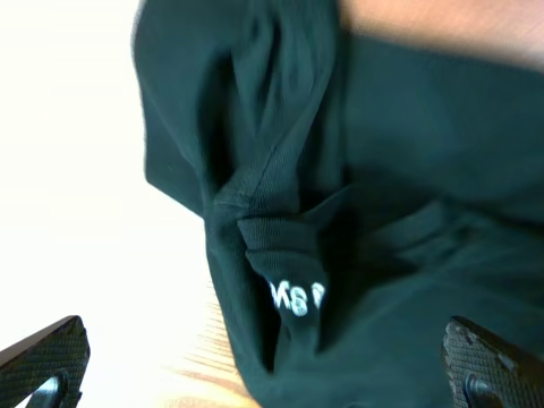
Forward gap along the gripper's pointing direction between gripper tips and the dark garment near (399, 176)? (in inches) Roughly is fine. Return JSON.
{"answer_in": 5}

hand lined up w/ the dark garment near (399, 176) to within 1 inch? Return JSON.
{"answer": false}

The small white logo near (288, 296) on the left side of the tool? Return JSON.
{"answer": false}

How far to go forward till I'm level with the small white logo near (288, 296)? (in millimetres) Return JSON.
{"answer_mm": 114}

